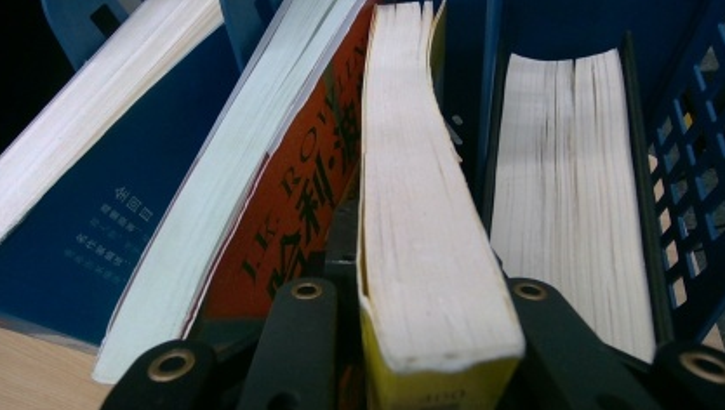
Query: Estimate depth: pixel (501, 124). In centimetres, please.
Result: 13.6cm.
Query: Where along the depth axis is pixel (635, 247), counting from the camera? In centimetres, please.
Result: 9.7cm.
Query: Depth estimate for pixel (53, 341), please. In centimetres, please.
Result: 13.1cm.
Query: Out of pixel (536, 32) and pixel (277, 143), which one is the farther away?
Result: Pixel (536, 32).
Query: Determine whether pixel (58, 231) is positioned at a distance of less than 20cm from the camera. Reply YES or NO.
Result: YES.
